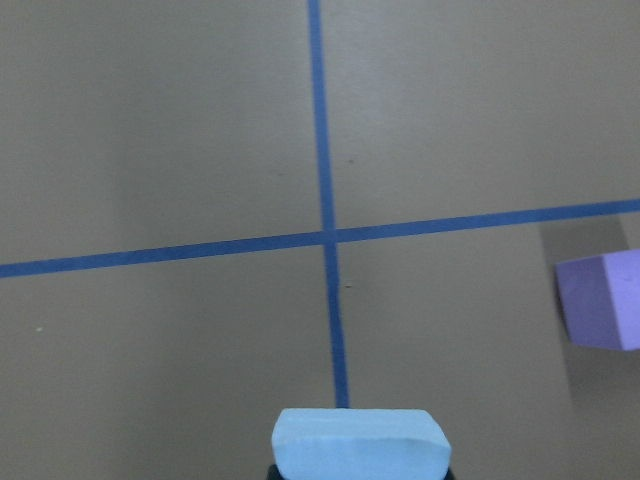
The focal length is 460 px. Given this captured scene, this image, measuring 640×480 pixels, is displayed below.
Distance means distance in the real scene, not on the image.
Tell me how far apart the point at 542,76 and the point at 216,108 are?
0.248m

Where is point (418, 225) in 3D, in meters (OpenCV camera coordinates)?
(0.072, -0.009, 0.337)

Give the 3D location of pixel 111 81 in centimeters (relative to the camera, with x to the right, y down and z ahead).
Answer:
(-15.2, -11.4, 33.6)

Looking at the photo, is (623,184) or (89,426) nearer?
(89,426)

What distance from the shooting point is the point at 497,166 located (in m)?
0.344

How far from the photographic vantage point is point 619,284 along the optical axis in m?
0.282

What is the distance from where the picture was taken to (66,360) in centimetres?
31.7

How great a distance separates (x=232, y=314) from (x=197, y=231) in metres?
0.064

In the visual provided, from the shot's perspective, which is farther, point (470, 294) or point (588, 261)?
point (470, 294)

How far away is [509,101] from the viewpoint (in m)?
0.349

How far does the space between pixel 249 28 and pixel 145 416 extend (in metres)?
0.288

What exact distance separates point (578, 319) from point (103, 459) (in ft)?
1.111

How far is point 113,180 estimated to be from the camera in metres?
0.329

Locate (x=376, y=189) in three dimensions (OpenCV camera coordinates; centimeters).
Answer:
(4.1, -3.6, 33.8)

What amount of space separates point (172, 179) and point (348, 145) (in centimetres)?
13.0

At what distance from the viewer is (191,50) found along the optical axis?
0.341 metres

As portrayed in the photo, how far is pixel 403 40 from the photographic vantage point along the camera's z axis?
0.349 meters

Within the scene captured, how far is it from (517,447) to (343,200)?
0.705 feet

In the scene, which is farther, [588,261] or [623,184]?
[623,184]

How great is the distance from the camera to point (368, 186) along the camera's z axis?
33.8 cm

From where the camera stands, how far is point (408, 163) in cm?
34.1
